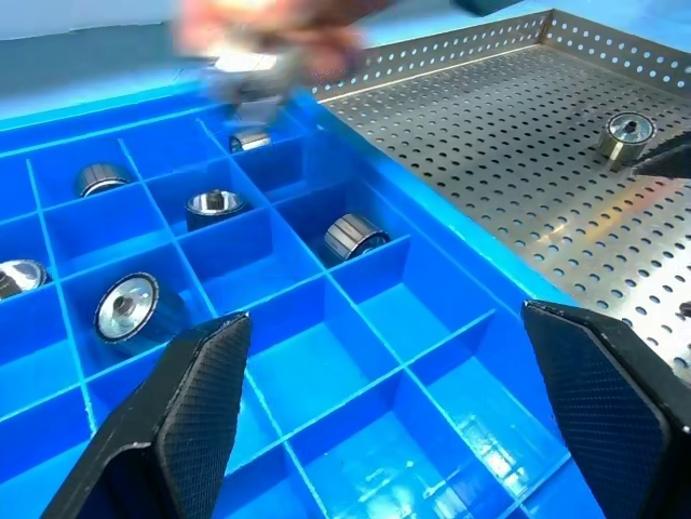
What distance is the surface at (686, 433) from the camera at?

Maybe 5.7 centimeters.

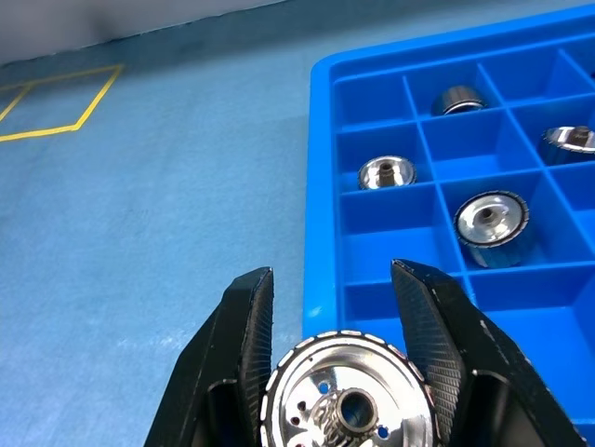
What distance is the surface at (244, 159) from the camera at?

Maybe 32.2 centimeters.

